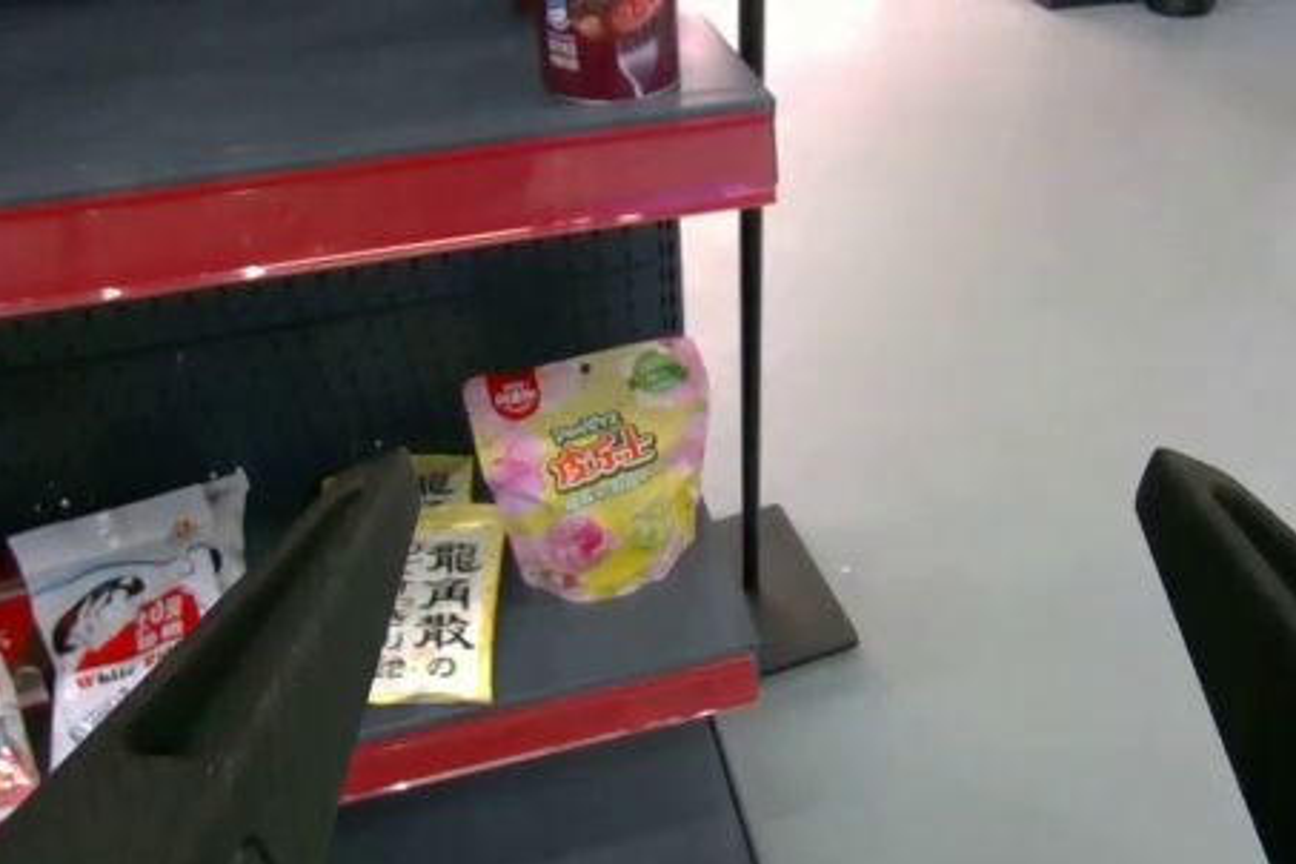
Q: From this photo, how wide is the yellow-green pouch at (599, 473)?
A: The physical width of the yellow-green pouch at (599, 473) comes out to 6.3 inches.
